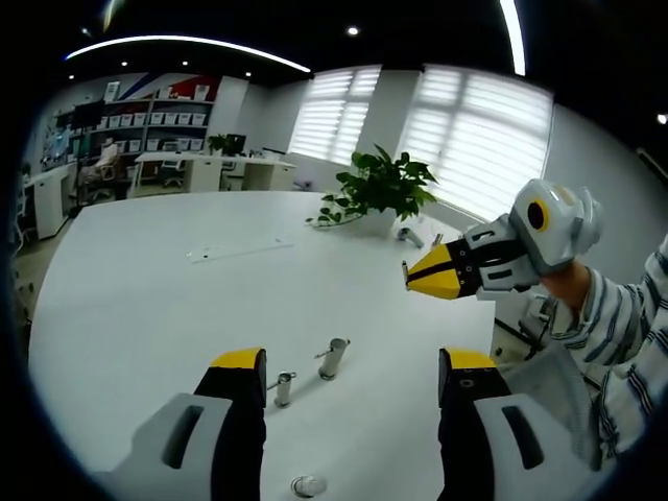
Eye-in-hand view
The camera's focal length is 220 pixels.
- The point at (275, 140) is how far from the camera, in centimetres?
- Along the camera's viewing axis, the point at (275, 140) is 418.9 cm out.
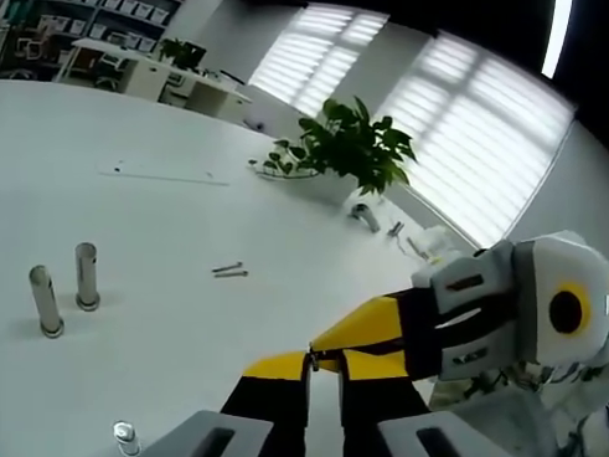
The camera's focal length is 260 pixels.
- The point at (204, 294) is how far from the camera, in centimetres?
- Along the camera's viewing axis, the point at (204, 294) is 28.3 cm out.
